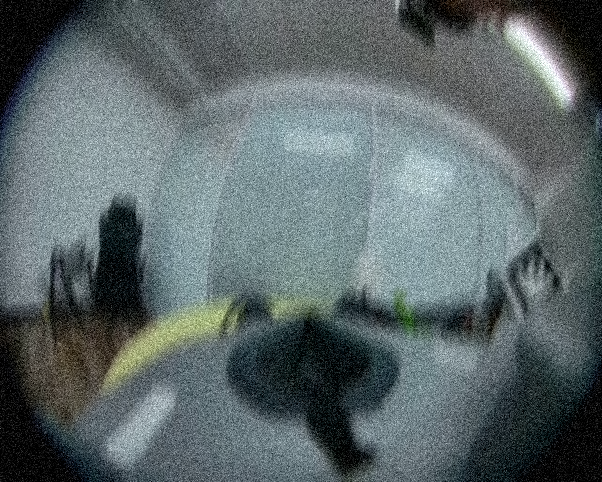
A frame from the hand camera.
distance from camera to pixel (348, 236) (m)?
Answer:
0.882 m.
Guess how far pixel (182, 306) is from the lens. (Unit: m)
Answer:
1.004 m.
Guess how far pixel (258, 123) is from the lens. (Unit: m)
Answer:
1.044 m.
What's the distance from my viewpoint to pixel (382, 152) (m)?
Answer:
0.892 m.
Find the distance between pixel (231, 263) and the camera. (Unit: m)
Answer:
0.964 m.
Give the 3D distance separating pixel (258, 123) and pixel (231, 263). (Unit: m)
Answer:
1.235 m.
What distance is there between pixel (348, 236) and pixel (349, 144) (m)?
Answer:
0.708 m.
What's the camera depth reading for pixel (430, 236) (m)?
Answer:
0.813 m.
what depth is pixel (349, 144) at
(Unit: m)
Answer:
0.926 m.
